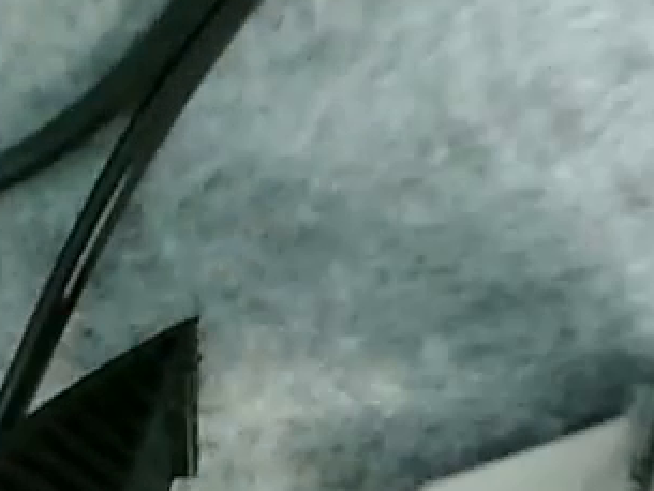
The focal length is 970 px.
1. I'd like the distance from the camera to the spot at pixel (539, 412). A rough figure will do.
0.13 metres.
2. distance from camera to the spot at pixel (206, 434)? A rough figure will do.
0.13 metres.
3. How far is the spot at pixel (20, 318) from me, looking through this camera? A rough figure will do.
0.11 metres.
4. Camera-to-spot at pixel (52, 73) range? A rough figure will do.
0.10 metres.
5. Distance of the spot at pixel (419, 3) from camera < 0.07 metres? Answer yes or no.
No.
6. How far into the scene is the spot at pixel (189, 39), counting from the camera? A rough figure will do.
0.10 metres.
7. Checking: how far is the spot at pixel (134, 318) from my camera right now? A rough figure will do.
0.12 metres.
